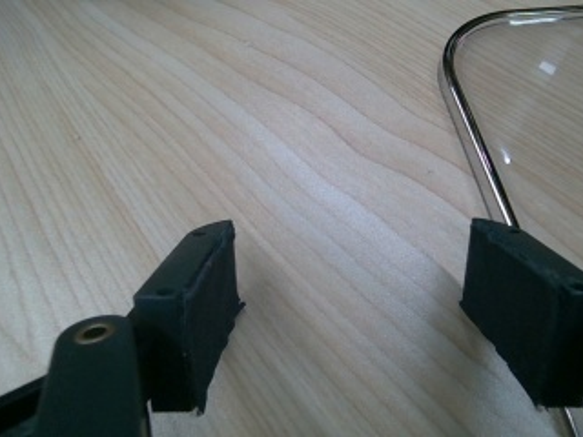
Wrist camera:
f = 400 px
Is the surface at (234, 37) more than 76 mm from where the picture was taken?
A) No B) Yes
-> B)
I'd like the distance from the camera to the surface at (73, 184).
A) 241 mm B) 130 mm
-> B)
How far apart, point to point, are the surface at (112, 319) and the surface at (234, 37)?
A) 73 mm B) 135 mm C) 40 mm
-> B)
